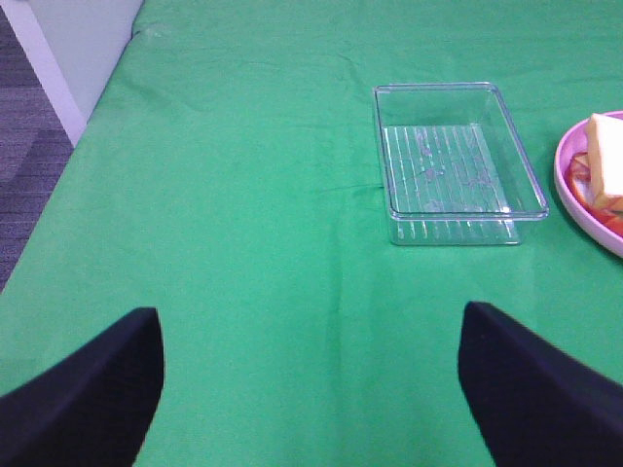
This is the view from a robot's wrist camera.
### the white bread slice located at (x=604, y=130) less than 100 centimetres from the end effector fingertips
yes

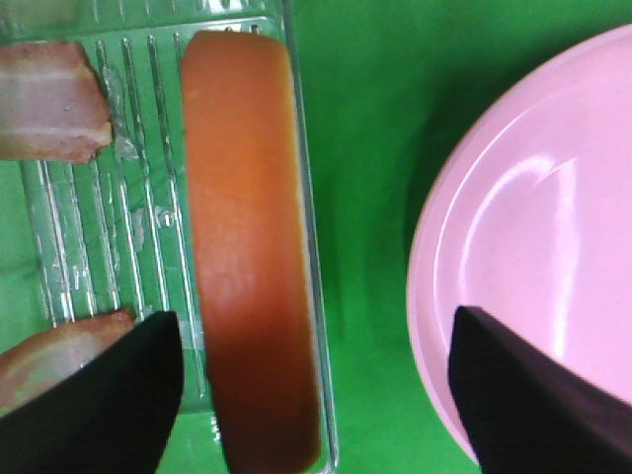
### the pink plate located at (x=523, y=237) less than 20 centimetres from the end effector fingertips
yes

